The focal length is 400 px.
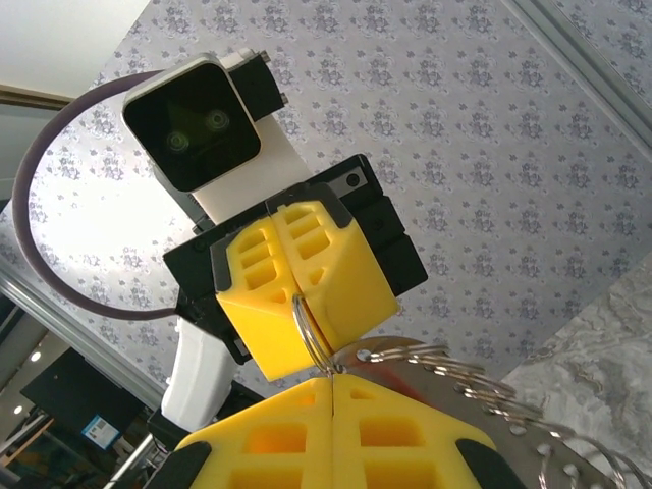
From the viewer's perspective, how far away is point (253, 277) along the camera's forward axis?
0.13 metres

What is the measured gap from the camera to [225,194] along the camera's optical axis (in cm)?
17.7

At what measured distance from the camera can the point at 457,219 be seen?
0.74 m

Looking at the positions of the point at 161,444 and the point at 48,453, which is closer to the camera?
the point at 161,444

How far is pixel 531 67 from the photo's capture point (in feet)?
2.23

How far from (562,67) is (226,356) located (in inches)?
28.23

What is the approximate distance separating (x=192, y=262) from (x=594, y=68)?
756mm

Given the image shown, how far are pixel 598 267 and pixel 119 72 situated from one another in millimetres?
963

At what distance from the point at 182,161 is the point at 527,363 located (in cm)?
74.7

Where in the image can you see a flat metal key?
(448, 371)

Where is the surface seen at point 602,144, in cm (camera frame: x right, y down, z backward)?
(49.1, -18.0, -70.2)

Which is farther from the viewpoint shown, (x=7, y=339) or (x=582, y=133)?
(x=7, y=339)

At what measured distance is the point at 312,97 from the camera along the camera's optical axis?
2.333 feet

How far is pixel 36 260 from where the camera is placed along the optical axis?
23.7 centimetres

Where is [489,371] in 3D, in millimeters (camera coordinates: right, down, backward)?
(333, 260, -813)

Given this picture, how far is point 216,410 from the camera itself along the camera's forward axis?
1.376 feet

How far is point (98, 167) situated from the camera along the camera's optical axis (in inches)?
29.69

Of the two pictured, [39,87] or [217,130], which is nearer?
[217,130]

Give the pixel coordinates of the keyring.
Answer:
(309, 332)
